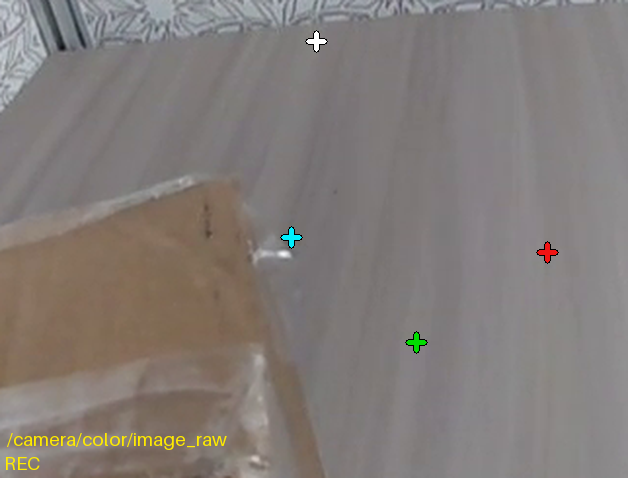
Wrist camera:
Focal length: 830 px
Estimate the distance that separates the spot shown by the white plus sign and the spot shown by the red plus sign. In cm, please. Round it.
About 28 centimeters
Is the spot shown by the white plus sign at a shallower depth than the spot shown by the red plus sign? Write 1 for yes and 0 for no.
0
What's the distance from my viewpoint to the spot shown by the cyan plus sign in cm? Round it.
About 42 centimeters
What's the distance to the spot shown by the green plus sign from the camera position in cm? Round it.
About 35 centimeters
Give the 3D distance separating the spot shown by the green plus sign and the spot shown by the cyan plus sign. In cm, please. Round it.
About 10 centimeters
